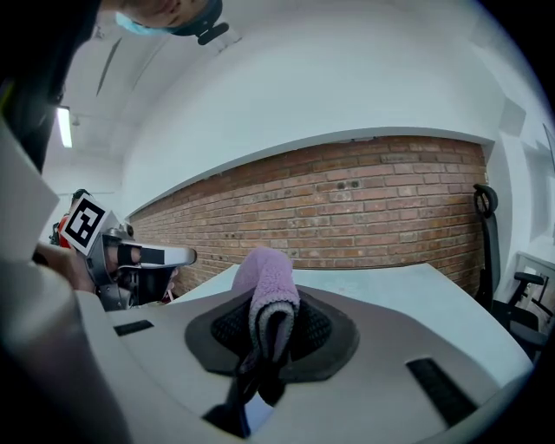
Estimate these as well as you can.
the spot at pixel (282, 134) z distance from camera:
22.4 in
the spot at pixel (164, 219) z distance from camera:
52.3 in
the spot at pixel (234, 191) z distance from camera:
34.3 in
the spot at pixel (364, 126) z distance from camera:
17.1 in
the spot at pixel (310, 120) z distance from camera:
20.2 in
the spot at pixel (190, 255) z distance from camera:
6.4 in
